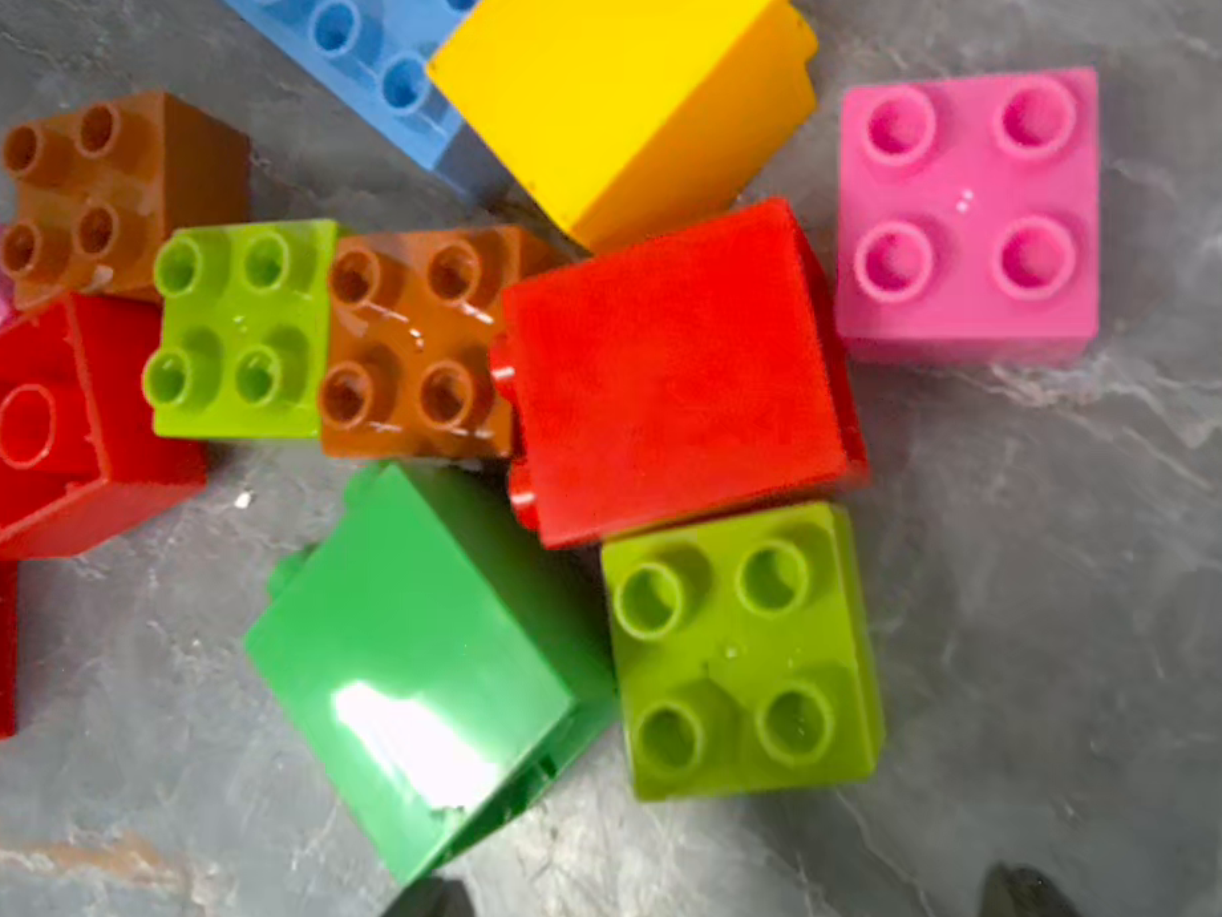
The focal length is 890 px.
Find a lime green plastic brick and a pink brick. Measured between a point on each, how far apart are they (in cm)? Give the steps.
Lime green plastic brick: at (737, 602), depth: about 11.2 cm
Pink brick: at (967, 160), depth: about 11.2 cm
Gap in the image plane: about 5.9 cm
Depth gap = 11.2 - 11.2 = 0.0 cm
Distance = sqrt(gap in the image plane^2 + depth gap^2) = sqrt(5.9^2 + 0.0^2) = 5.9 cm
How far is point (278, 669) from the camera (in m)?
0.116
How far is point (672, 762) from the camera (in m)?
0.111
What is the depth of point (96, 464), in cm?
14.6
